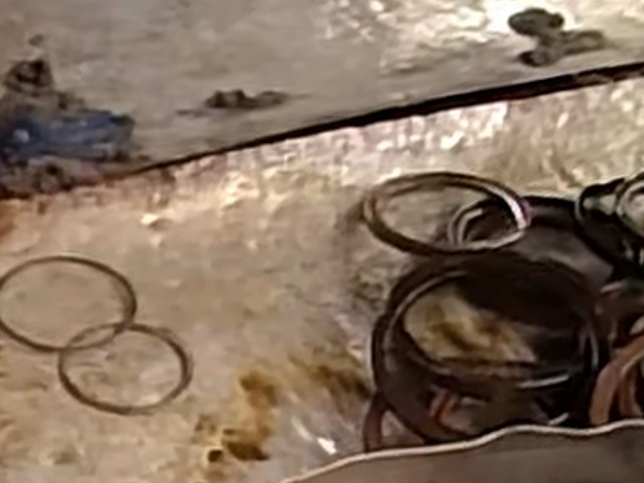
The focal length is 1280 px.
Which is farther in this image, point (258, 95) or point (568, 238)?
point (258, 95)

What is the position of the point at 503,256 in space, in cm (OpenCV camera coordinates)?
(14.6, 1.3, 107.4)

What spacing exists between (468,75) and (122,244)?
0.45m

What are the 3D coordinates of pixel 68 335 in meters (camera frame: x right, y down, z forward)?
(-0.203, 0.075, 1.007)

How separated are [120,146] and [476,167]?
33.1 centimetres

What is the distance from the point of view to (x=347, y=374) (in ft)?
3.41

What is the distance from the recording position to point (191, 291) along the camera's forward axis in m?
1.09

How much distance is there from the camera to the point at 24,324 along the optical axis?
1013 mm

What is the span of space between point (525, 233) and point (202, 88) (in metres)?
0.38

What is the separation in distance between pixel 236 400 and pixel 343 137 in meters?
0.30

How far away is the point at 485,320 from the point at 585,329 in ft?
0.30

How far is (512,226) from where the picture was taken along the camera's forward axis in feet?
3.79

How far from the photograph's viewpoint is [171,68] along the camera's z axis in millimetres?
1361

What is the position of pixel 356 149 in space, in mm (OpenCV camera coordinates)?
(30, -83, 1187)

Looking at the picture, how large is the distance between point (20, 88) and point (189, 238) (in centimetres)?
27.9

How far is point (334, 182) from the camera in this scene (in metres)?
1.18

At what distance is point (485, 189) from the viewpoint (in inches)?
46.71

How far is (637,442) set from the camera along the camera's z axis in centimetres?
52.6

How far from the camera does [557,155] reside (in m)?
1.24
